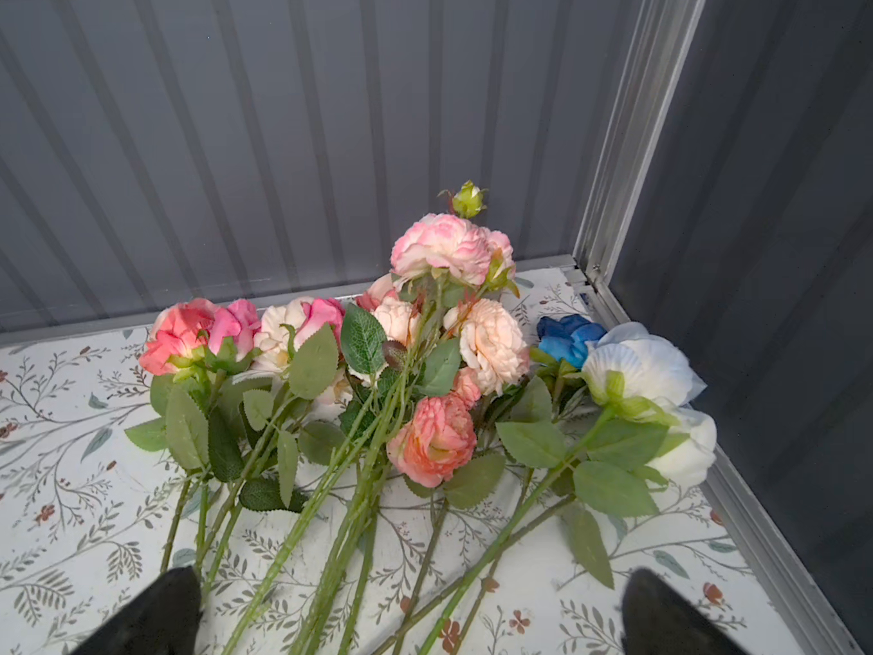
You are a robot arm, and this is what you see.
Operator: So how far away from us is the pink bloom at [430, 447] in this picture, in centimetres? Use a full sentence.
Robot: The pink bloom at [430, 447] lies at roughly 30.7 centimetres from the camera.
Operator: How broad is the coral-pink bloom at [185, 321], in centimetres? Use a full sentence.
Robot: In reality, the coral-pink bloom at [185, 321] is 4.5 centimetres wide.
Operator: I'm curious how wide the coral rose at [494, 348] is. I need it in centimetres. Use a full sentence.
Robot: To grasp the coral rose at [494, 348], the gripper must open about 5.0 centimetres.
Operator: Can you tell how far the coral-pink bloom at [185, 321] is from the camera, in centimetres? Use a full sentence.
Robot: Measured from the camera, the coral-pink bloom at [185, 321] is 39.7 centimetres away.
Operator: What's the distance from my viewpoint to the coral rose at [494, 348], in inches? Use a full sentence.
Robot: From the lens, the coral rose at [494, 348] is about 12.3 inches away.
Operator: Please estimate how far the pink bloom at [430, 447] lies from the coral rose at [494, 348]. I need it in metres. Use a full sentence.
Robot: The distance of the pink bloom at [430, 447] from the coral rose at [494, 348] is about 0.080 metres.
